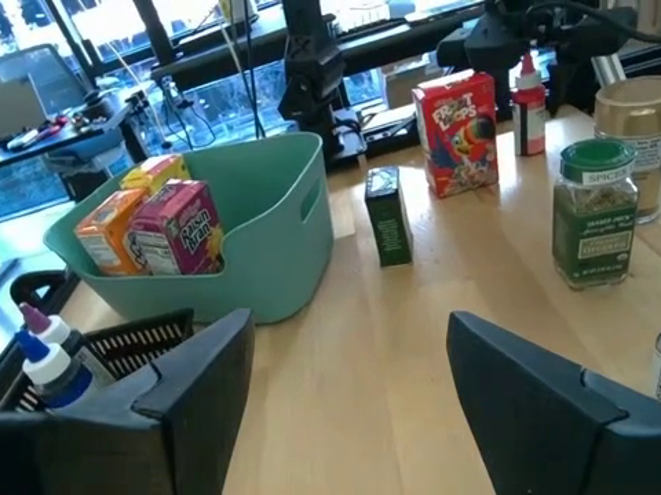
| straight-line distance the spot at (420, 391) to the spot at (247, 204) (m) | 0.31 |
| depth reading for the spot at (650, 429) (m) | 0.06 |
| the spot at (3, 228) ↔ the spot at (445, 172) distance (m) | 3.83 |
